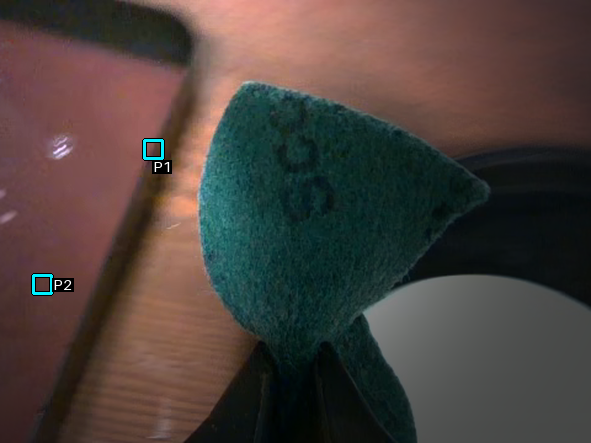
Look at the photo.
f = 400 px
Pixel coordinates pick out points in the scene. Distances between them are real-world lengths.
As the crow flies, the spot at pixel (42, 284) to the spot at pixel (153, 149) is 8.9 cm.
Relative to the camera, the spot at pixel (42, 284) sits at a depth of 19.5 cm.
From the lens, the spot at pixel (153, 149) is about 22.1 cm away.
